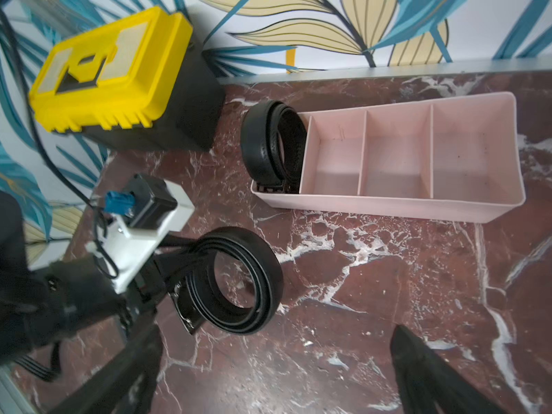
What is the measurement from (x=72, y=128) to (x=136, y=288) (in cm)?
41.9

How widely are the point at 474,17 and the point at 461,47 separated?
0.134 ft

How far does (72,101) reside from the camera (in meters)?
0.385

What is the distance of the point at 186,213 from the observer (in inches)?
7.68

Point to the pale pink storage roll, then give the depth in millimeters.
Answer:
(378, 207), 293 millimeters

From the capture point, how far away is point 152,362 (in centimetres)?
8.9

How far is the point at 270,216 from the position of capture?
15.17 inches

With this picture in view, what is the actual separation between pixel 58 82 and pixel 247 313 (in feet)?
1.685

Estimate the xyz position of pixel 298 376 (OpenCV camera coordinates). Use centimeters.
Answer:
(3.0, 20.6, 30.6)

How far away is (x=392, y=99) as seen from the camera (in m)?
0.363

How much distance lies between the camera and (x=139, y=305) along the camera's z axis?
0.640 feet

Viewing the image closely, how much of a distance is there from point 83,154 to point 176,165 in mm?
333

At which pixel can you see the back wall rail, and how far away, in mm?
[415, 68], 384 mm

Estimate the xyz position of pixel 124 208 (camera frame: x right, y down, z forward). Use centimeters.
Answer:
(-10.9, 0.1, 16.7)

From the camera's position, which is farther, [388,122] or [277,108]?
[388,122]

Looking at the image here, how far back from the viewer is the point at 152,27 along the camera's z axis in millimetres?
340

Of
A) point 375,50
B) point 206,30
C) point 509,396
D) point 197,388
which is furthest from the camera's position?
point 206,30

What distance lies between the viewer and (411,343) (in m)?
0.082
